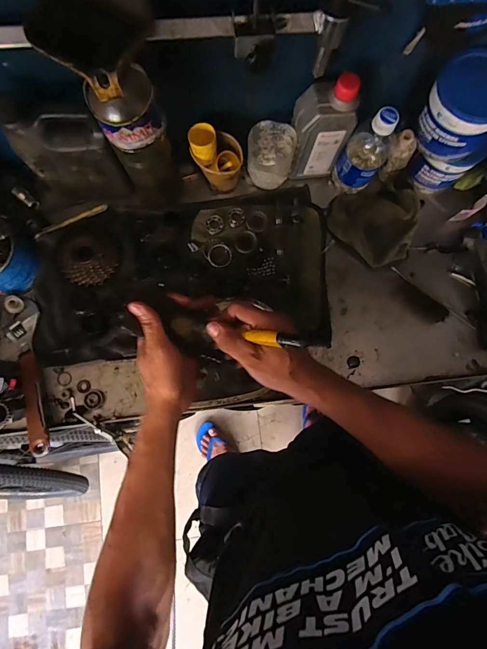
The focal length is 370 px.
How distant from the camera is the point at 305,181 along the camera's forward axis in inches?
25.23

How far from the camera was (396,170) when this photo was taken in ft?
1.95

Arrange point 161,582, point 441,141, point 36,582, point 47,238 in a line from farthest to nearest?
point 36,582, point 47,238, point 441,141, point 161,582

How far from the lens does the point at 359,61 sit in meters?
0.48

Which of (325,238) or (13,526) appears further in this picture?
(13,526)

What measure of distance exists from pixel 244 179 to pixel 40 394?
47.3 cm

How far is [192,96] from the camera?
511mm

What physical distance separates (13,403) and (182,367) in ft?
0.98

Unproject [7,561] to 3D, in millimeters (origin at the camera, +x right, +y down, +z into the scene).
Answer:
(-834, 836, 1301)

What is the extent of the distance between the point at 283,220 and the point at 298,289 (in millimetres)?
121

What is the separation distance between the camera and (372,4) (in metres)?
0.38

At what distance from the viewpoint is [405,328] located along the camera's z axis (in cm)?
59.9

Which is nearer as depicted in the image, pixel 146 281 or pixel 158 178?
pixel 158 178

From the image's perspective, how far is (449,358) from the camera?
588 millimetres

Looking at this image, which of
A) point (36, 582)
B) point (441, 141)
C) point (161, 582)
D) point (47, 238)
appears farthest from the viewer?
point (36, 582)

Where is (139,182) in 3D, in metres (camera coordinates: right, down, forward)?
(-0.156, -0.213, 0.552)

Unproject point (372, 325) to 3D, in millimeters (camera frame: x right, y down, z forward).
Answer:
(211, 1, 602)

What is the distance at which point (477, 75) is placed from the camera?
1.498 ft

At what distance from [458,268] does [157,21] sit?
21.83 inches

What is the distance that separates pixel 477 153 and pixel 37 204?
701 mm

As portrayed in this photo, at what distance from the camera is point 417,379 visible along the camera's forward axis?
0.59m

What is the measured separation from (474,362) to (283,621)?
1.683 ft

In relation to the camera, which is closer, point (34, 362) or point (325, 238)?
point (34, 362)
